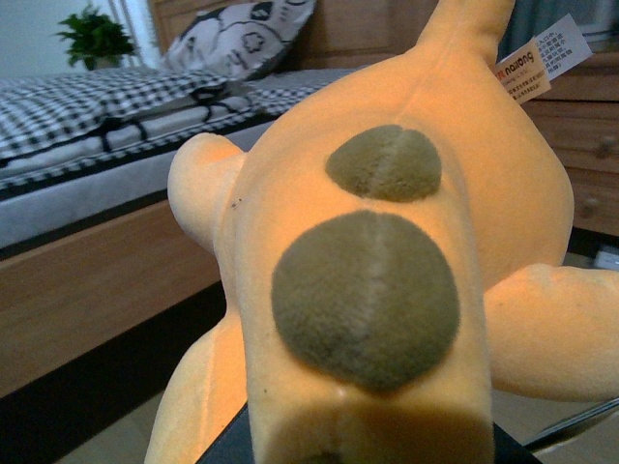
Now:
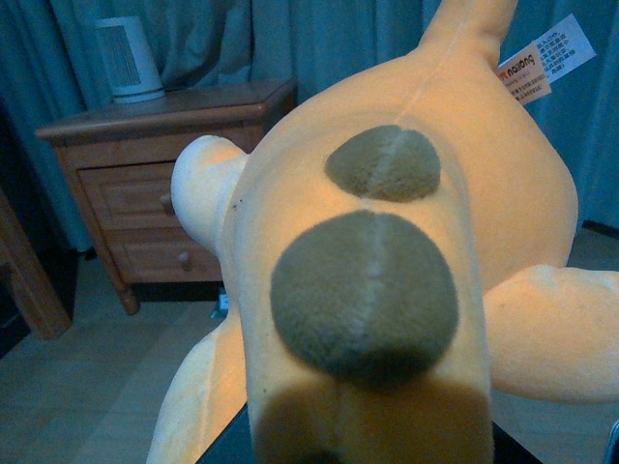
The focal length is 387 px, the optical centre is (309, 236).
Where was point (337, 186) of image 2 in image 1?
moved
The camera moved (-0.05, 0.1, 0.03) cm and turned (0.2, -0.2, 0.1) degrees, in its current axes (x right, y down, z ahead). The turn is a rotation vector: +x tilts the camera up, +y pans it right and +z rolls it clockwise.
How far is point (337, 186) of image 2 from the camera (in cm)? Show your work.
Match in image 1: it moved, so can't triangulate
Depth ≈ 6.9 cm
